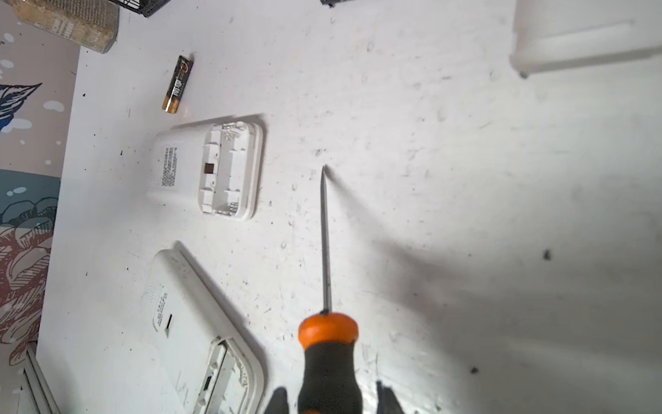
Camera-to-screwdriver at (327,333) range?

9.7 cm

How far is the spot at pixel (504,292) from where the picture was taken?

10.4 cm

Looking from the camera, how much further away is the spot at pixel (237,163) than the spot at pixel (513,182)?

8.8 cm

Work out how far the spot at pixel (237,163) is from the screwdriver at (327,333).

12.3 cm

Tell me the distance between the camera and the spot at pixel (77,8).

38.5 cm

